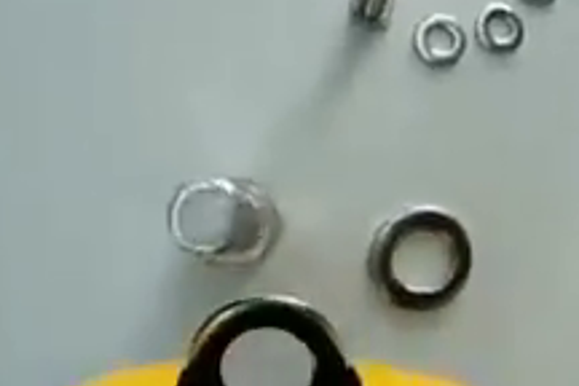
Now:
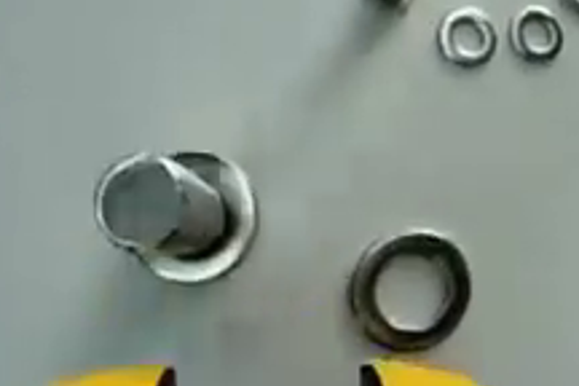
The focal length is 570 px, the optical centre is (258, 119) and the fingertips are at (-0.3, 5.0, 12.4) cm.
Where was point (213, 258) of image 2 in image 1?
[251, 247]
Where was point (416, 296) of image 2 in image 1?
[427, 262]
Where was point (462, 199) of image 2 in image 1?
[455, 177]
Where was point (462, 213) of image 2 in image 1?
[458, 188]
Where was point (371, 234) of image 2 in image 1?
[383, 213]
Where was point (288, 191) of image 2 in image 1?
[301, 192]
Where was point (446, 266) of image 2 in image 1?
[450, 237]
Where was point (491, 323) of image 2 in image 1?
[495, 283]
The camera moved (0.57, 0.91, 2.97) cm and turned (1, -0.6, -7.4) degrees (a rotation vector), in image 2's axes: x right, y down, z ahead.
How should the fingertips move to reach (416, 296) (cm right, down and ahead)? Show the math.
In image 1: (427, 262)
Lens distortion: too large to triangulate
Estimated depth ≈ 15.7 cm
Right of the camera ≈ 4.6 cm
Down from the camera ≈ 5.2 cm
From the fingertips = (right, down, depth) − fingertips = (4.6, 5.2, 15.7) − (-0.3, 5.0, 12.4) = (4.9, 0.2, 3.3) cm
Between the fingers? no
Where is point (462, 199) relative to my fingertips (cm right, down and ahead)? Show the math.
In image 1: (455, 177)
Lens distortion: small
With the camera's turn undone = (455, 177) rotated by (-1, 0.6, 7.4) degrees = (452, 213)
Disparity in y = 213 − 199 = 14 px
Pixels from centre = 213 − 119 = 94 px
Depth = (focal length × move down − pixels from centre × move ahead) / disparity = (570 × 0.91 − 94 × 2.97) / 14 = (518.7 − 279.18) / 14 = 239.52 / 14 = 17.1 cm
Right of the camera ≈ 6.5 cm
Down from the camera ≈ 2.5 cm
From the fingertips = (right, down, depth) − fingertips = (6.5, 2.5, 17.1) − (-0.3, 5.0, 12.4) = (6.8, -2.5, 4.7) cm
Between the fingers? no
